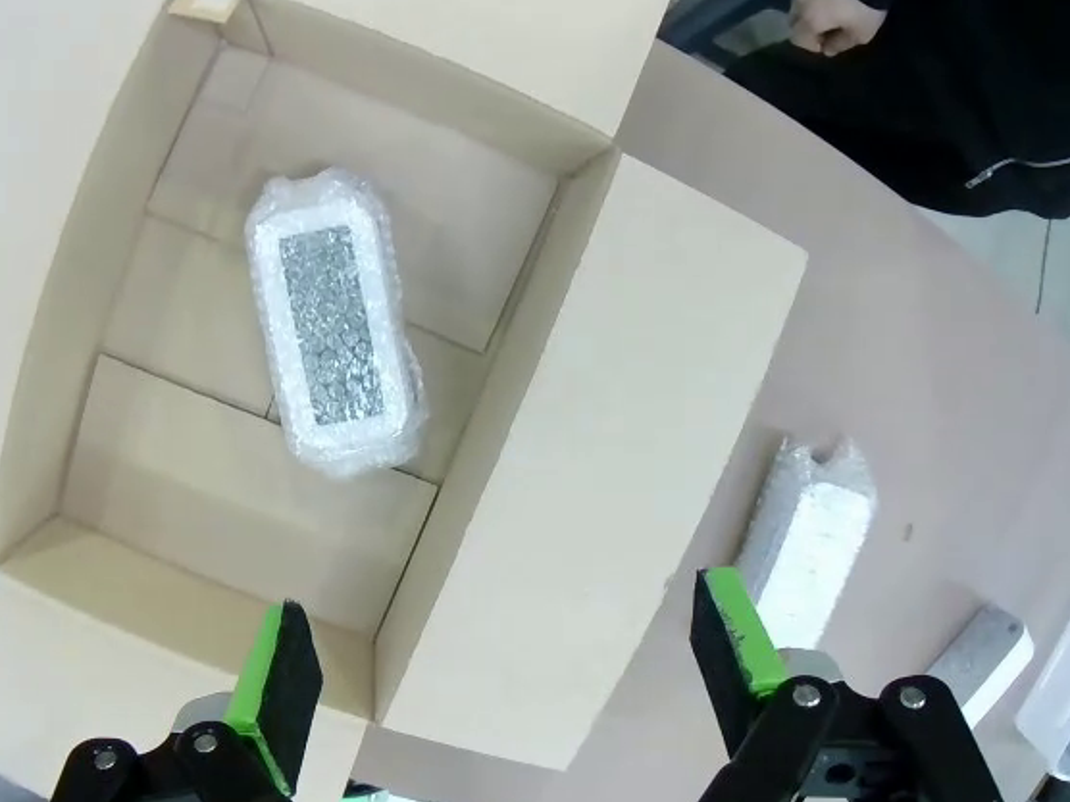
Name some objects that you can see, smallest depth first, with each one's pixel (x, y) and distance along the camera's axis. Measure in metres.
bubble wrapped package: [347, 377], 0.388 m
bubble wrapped package: [811, 522], 0.441 m
white rectangular device: [995, 647], 0.498 m

